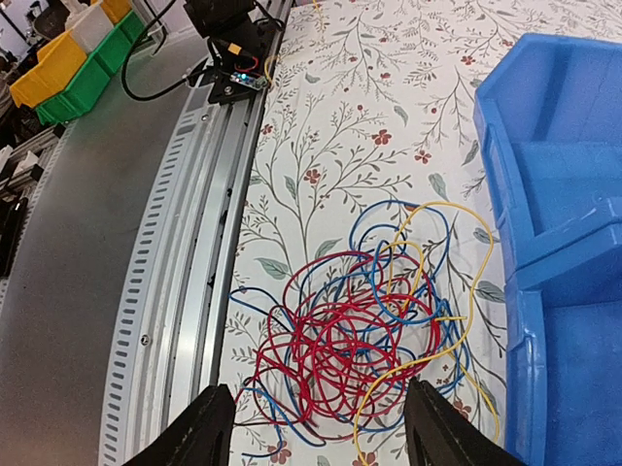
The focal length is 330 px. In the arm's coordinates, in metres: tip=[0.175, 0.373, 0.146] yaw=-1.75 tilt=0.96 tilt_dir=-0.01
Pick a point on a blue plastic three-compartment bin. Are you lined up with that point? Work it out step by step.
Blue plastic three-compartment bin: pixel (549, 104)
Going straight down, the gripper lands at: (363, 395)
Offset right in the image: about 0.185 m
Offset up in the image: about 0.190 m
Image right, in the arm's axes = (cos(yaw), sin(yaw)) = (cos(-1.75), sin(-1.75)) = (-0.178, -0.984)
Image up, in the arm's axes = (-sin(yaw), cos(yaw)) = (0.984, -0.178)
Move = offset right * image right + offset up * image up = 0.185 * (-0.178, -0.984) + 0.190 * (0.984, -0.178) = (0.154, -0.216) m
Goal = tip + move = (0.175, 0.373) + (0.154, -0.216) = (0.329, 0.157) m
Length of the move = sqrt(0.154^2 + (-0.216)^2) = 0.265 m
Lined up (within 0.02 m)? 0.265 >= 0.02, so no
